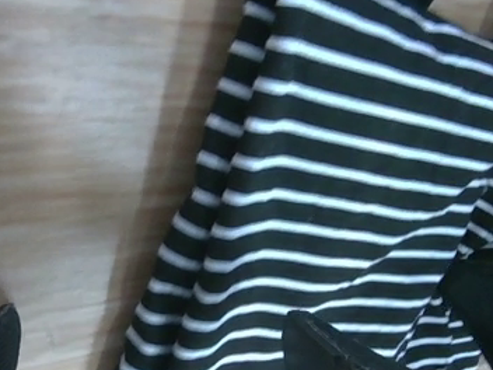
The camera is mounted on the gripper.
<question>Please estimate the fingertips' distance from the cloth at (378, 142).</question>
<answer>8.3 cm</answer>
